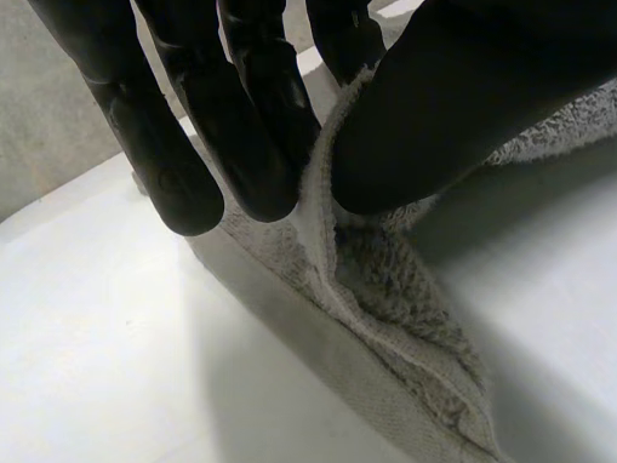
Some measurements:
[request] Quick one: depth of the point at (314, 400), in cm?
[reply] 14.9 cm
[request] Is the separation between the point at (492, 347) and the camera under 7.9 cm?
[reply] no
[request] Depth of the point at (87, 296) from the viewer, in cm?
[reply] 29.3 cm
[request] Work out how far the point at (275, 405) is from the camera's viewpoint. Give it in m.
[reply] 0.155 m
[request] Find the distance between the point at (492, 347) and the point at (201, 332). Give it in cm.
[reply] 12.2 cm
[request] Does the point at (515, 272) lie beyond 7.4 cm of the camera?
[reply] yes
